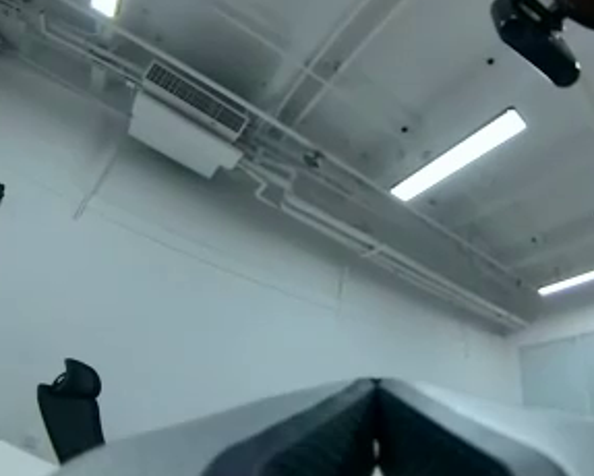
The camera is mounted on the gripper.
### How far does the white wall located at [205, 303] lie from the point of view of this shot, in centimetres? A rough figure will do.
approx. 263 centimetres

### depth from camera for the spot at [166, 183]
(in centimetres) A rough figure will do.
approx. 285 centimetres

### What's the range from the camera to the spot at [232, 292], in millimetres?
approx. 2776 millimetres

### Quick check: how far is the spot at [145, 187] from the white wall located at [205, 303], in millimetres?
approx. 1155 millimetres

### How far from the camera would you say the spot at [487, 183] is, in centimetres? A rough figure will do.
approx. 317 centimetres

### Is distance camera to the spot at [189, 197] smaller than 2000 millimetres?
nope

